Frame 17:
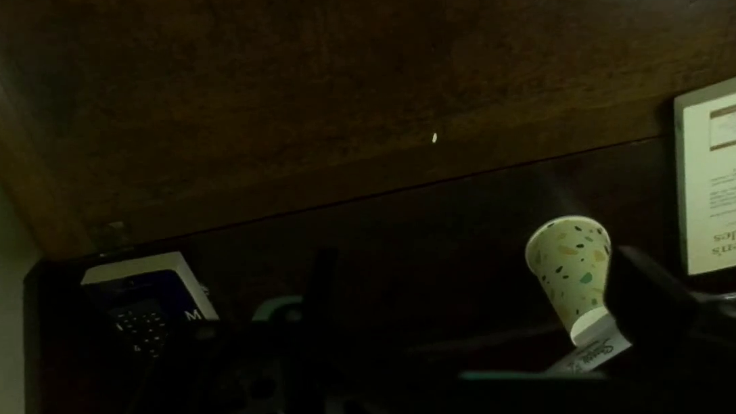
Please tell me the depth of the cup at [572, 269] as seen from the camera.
0.445 m
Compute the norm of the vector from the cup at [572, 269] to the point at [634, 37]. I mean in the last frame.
0.204 m
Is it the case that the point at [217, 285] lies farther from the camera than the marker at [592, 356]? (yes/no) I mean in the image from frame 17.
Yes
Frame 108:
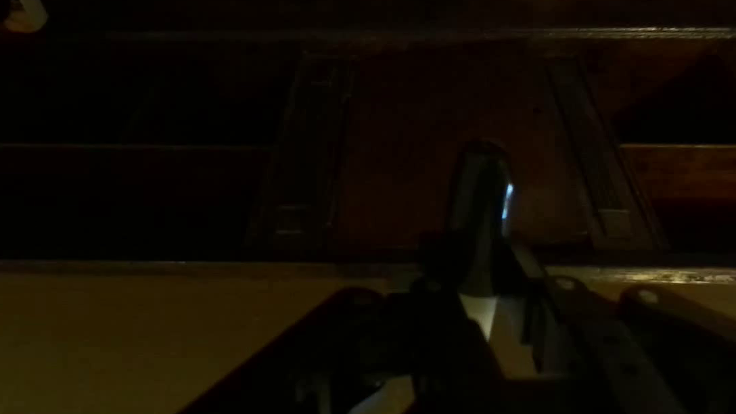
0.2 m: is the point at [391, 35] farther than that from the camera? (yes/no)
Yes
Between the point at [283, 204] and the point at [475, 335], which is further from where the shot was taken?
The point at [283, 204]
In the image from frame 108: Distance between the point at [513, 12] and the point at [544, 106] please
0.100 m
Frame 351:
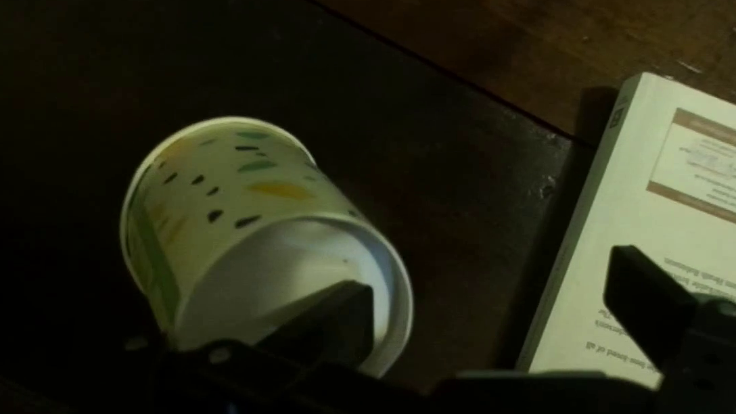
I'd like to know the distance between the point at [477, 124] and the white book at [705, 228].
0.112 m
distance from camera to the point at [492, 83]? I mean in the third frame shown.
0.242 m
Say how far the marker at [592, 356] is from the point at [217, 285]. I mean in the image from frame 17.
0.389 m
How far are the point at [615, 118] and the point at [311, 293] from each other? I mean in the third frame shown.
0.172 m
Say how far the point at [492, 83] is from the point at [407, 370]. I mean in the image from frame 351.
0.186 m
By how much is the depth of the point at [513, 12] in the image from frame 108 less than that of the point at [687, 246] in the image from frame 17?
0.066 m
